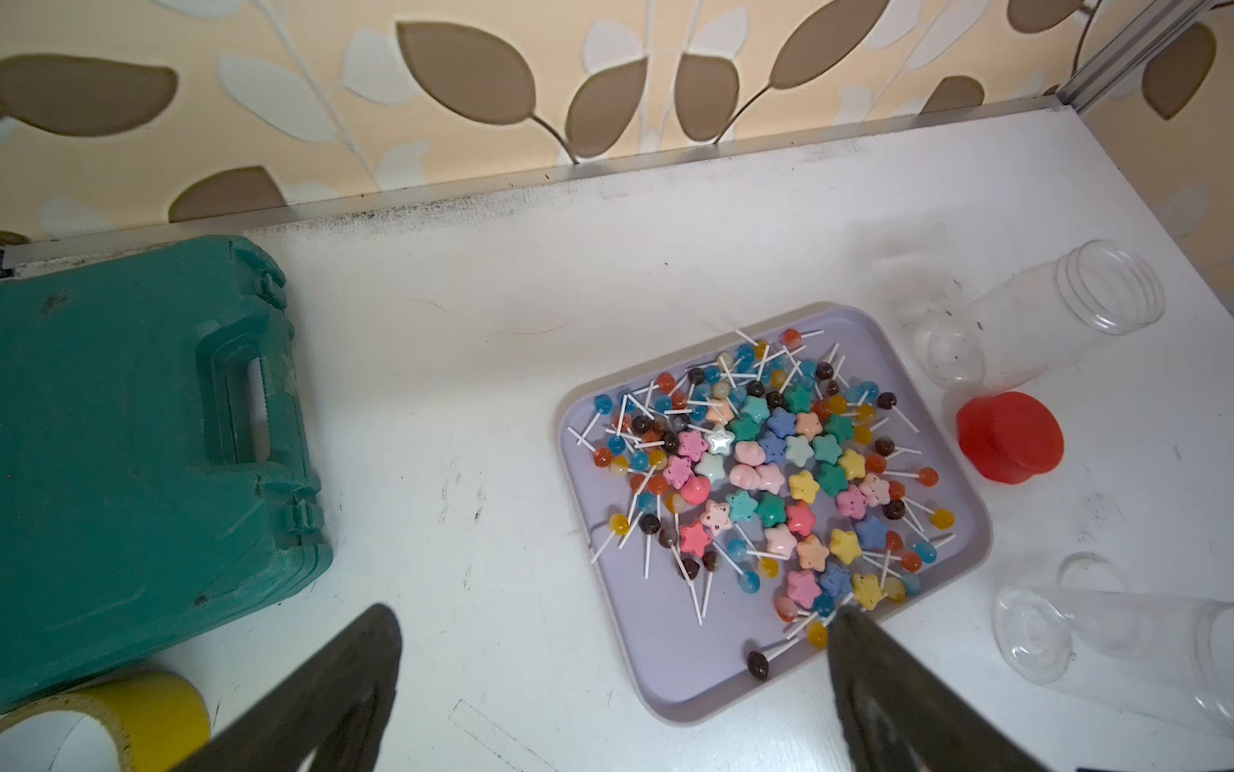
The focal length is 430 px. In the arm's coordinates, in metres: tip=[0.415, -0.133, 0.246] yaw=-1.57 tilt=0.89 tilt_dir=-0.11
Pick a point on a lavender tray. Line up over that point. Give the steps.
Lavender tray: pixel (668, 698)
Going straight down, the gripper lands at: (575, 601)
Offset right in the image ~ 0.065 m
Offset up in the image ~ -0.057 m
Image right, in the arm's axes = (cos(yaw), sin(yaw)) = (cos(-1.57), sin(-1.57)) = (0.001, -1.000)
Image up, in the arm's axes = (-sin(yaw), cos(yaw)) = (1.000, 0.001)
Move = offset right * image right + offset up * image up = 0.065 * (0.001, -1.000) + (-0.057) * (1.000, 0.001) = (-0.057, -0.065) m
Target = tip + move = (0.415, -0.133) + (-0.057, -0.065) = (0.358, -0.198) m
Length of the move = sqrt((-0.057)**2 + (-0.065)**2) = 0.086 m
Already lined up (within 0.02 m)? 0.086 >= 0.02, so no
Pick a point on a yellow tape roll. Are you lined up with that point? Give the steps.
Yellow tape roll: pixel (146, 711)
Going straight down, the gripper lands at: (575, 601)
Offset right in the image ~ -0.234 m
Offset up in the image ~ -0.048 m
Image right, in the arm's axes = (cos(yaw), sin(yaw)) = (cos(-1.57), sin(-1.57)) = (0.001, -1.000)
Image up, in the arm's axes = (-sin(yaw), cos(yaw)) = (1.000, 0.001)
Move = offset right * image right + offset up * image up = -0.234 * (0.001, -1.000) + (-0.048) * (1.000, 0.001) = (-0.048, 0.234) m
Target = tip + move = (0.415, -0.133) + (-0.048, 0.234) = (0.367, 0.101) m
Length of the move = sqrt((-0.048)**2 + 0.234**2) = 0.239 m
Lined up (within 0.02 m)? 0.239 >= 0.02, so no
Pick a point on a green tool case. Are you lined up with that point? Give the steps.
Green tool case: pixel (135, 435)
Going straight down, the gripper lands at: (575, 601)
Offset right in the image ~ -0.271 m
Offset up in the image ~ 0.089 m
Image right, in the arm's axes = (cos(yaw), sin(yaw)) = (cos(-1.57), sin(-1.57)) = (0.001, -1.000)
Image up, in the arm's axes = (-sin(yaw), cos(yaw)) = (1.000, 0.001)
Move = offset right * image right + offset up * image up = -0.271 * (0.001, -1.000) + 0.089 * (1.000, 0.001) = (0.089, 0.271) m
Target = tip + move = (0.415, -0.133) + (0.089, 0.271) = (0.504, 0.138) m
Length of the move = sqrt(0.089**2 + 0.271**2) = 0.285 m
Lined up (within 0.02 m)? 0.285 >= 0.02, so no
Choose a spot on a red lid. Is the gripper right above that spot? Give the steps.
Red lid: pixel (1010, 435)
Going straight down, the gripper lands at: (575, 601)
Offset right in the image ~ 0.351 m
Offset up in the image ~ 0.113 m
Image right, in the arm's axes = (cos(yaw), sin(yaw)) = (cos(-1.57), sin(-1.57)) = (0.001, -1.000)
Image up, in the arm's axes = (-sin(yaw), cos(yaw)) = (1.000, 0.001)
Move = offset right * image right + offset up * image up = 0.351 * (0.001, -1.000) + 0.113 * (1.000, 0.001) = (0.113, -0.351) m
Target = tip + move = (0.415, -0.133) + (0.113, -0.351) = (0.528, -0.484) m
Length of the move = sqrt(0.113**2 + (-0.351)**2) = 0.369 m
Lined up (within 0.02 m)? 0.369 >= 0.02, so no
